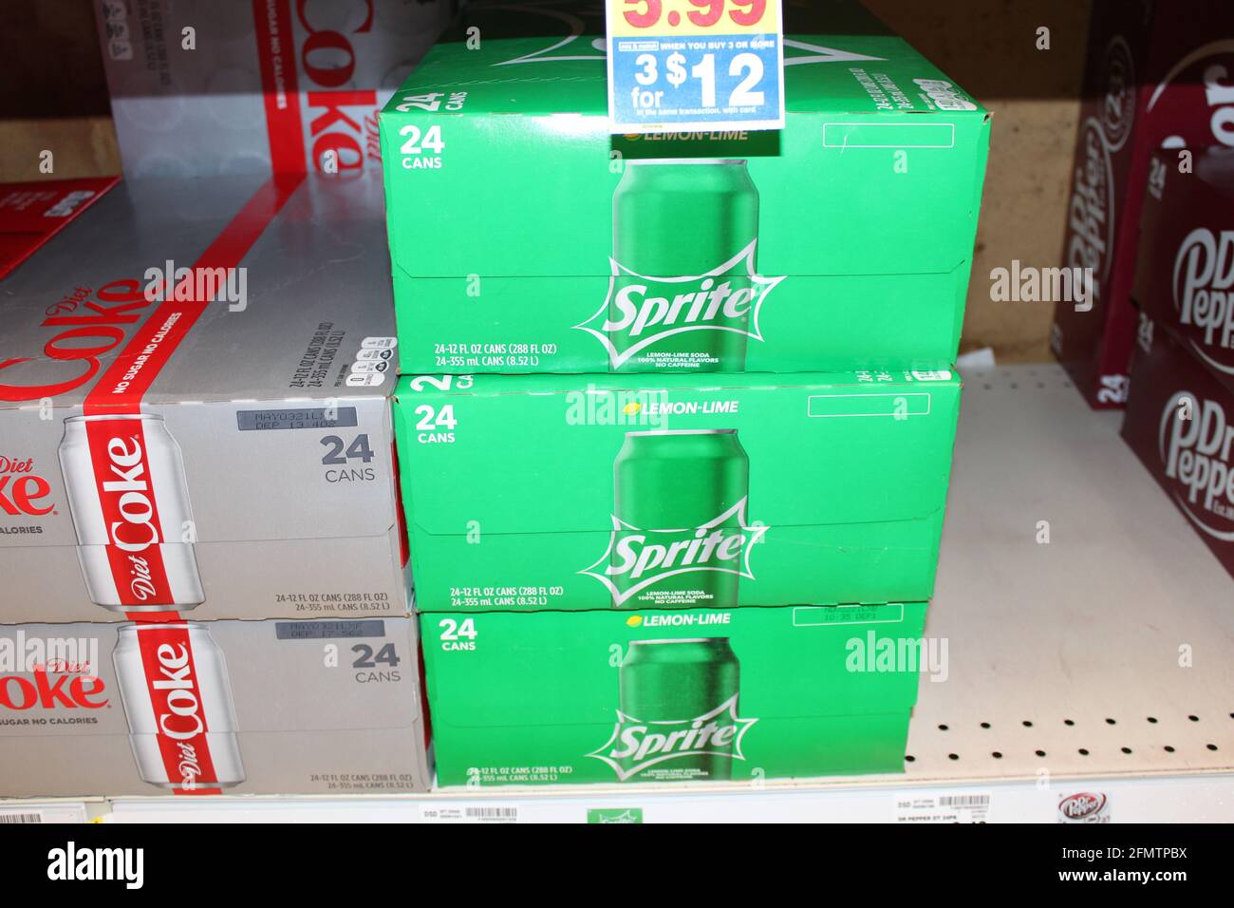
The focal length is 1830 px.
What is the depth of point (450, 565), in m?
0.93
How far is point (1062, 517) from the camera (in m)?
1.18
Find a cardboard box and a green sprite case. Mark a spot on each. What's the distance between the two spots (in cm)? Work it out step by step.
Cardboard box: pixel (673, 692), depth ≈ 96.8 cm
Green sprite case: pixel (674, 489), depth ≈ 91.2 cm
Gap in the image plane ≈ 10.8 cm
Depth gap = 96.8 − 91.2 = 5.6 cm
Distance = √(gap in the image plane² + depth gap²) = √(10.8² + 5.6²) = 12.2 cm
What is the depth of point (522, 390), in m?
0.89
